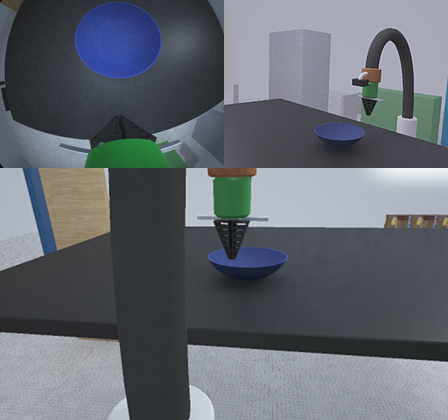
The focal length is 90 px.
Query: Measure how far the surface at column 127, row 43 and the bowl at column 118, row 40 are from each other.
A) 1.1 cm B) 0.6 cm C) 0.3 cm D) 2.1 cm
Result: D)
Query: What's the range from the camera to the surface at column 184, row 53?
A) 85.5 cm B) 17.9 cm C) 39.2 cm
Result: B)
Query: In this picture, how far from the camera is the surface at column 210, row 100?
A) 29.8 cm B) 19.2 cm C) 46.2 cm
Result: B)
